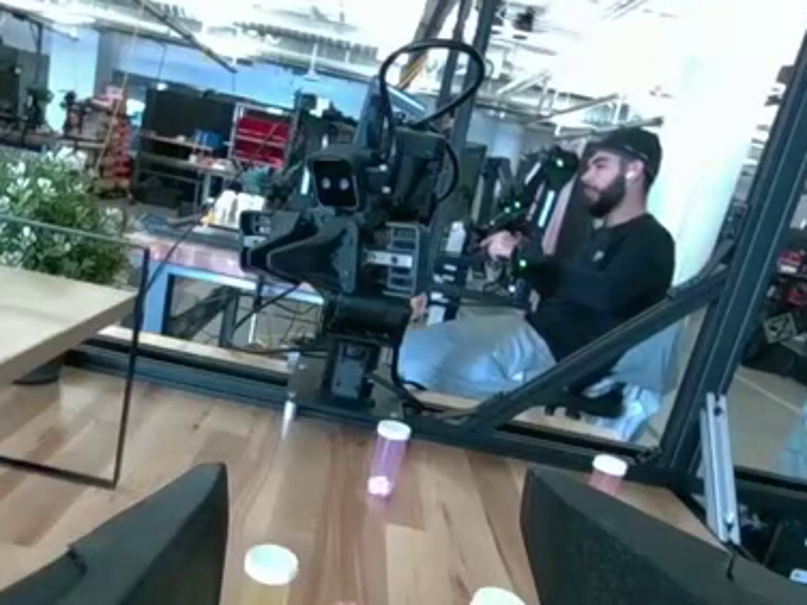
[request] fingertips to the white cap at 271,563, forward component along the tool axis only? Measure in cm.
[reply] 20.1 centimeters
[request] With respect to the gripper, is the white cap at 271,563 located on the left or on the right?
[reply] Left
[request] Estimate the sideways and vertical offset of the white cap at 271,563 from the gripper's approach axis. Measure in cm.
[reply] Left 3.8 centimeters and down 15.1 centimeters
